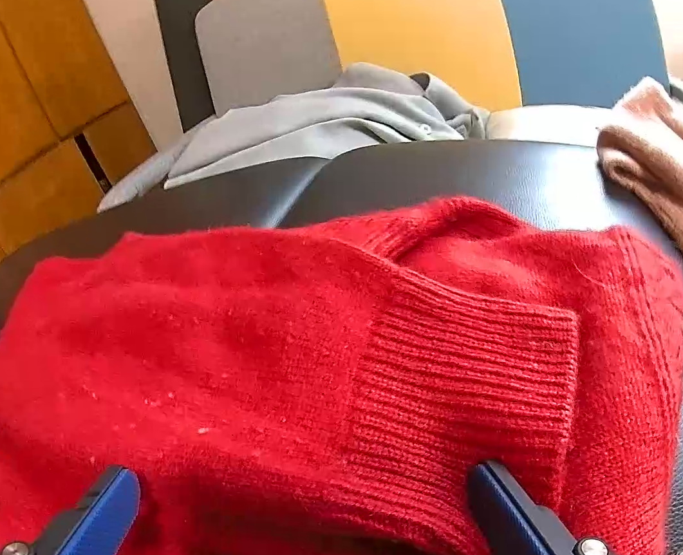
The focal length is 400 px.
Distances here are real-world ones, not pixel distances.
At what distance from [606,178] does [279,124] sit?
0.601 m

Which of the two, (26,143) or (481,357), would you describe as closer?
(481,357)

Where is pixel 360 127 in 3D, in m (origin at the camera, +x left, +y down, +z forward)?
(-0.038, -0.263, 0.661)

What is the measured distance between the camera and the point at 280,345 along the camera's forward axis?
13.6 centimetres

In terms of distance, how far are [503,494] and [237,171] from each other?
45.5cm

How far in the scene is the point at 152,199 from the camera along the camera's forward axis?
50.1 cm

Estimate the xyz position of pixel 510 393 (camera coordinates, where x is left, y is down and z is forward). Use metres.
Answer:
(-0.050, 0.032, 0.105)

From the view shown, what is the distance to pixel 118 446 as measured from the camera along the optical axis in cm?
11.6

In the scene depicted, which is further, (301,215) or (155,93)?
(155,93)

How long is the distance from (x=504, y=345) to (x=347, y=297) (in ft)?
0.189

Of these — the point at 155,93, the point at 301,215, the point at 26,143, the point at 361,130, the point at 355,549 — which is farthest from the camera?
the point at 155,93

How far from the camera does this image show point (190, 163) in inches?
30.72

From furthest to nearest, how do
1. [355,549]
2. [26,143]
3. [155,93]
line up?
1. [155,93]
2. [26,143]
3. [355,549]

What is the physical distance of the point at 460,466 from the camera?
99mm

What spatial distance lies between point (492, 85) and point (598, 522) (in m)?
0.860

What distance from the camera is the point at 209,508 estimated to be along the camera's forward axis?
101mm

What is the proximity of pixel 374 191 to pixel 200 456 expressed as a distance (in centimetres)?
25.3

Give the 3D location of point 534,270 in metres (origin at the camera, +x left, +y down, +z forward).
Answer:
(-0.080, -0.006, 0.151)

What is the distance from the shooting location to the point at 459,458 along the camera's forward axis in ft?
0.328

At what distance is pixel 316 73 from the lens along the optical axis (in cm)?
86.4

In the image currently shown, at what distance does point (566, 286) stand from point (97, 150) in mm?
1436

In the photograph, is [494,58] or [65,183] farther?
[65,183]

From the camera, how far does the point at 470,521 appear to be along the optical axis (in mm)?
89
